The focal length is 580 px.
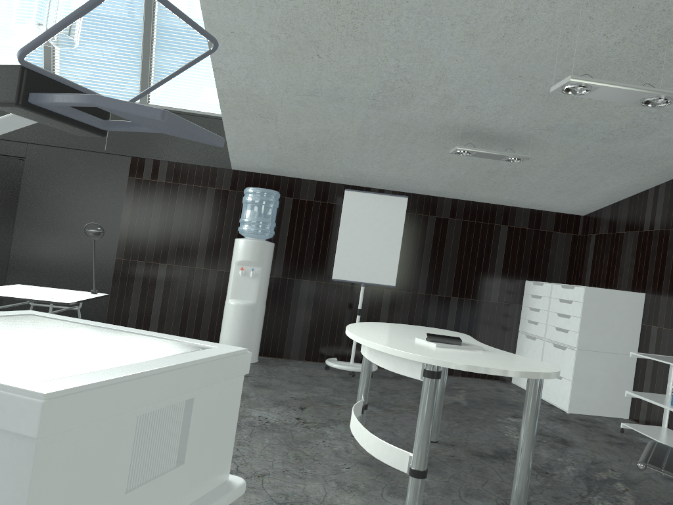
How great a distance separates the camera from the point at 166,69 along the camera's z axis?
3.48 feet

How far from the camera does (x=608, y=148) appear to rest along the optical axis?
472cm

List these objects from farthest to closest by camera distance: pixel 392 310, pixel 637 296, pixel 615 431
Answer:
pixel 392 310 → pixel 637 296 → pixel 615 431

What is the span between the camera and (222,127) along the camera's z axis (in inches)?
250

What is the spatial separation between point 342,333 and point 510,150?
270 cm

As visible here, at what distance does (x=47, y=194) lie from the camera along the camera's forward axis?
6150 millimetres

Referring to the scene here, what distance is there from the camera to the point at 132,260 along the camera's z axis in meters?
6.21

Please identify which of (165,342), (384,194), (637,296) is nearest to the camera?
(165,342)

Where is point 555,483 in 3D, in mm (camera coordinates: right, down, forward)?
(1274, 1343, 3388)

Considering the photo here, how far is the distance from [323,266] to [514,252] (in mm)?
2184

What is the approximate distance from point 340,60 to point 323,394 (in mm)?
2708

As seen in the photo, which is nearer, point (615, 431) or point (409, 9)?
point (409, 9)

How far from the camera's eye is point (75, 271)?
6.17 meters

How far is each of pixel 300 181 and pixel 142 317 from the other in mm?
2242

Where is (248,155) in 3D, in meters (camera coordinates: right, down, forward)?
(-0.88, -0.97, 5.82)

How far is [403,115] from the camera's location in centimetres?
450

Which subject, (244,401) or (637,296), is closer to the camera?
(244,401)

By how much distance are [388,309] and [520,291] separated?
1.53 metres

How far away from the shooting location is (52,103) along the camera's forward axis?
2.96ft

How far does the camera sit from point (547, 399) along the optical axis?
5.73 meters

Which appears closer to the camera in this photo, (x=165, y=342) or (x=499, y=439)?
(x=165, y=342)

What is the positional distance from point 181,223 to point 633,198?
465cm

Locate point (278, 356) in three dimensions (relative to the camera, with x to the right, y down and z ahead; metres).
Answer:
(-0.63, 1.13, 6.37)
